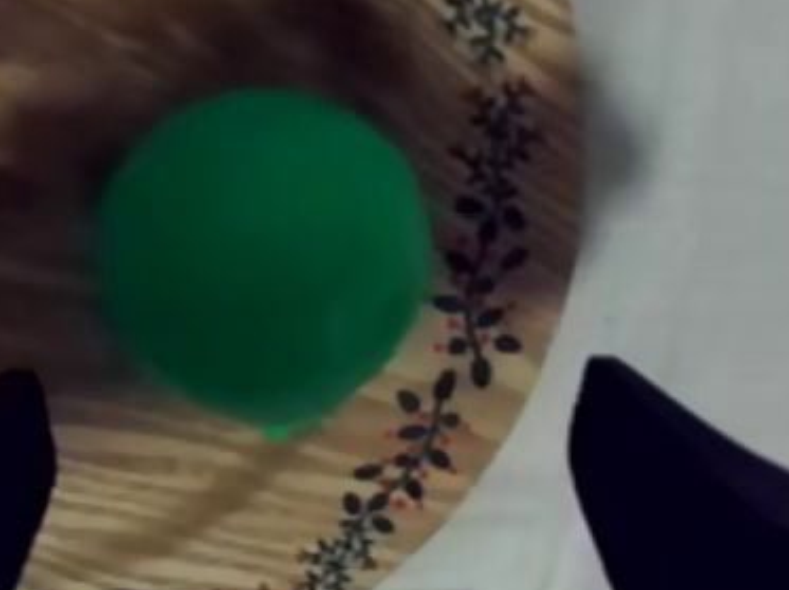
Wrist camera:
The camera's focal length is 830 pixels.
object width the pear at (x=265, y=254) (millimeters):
60
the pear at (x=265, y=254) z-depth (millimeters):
136
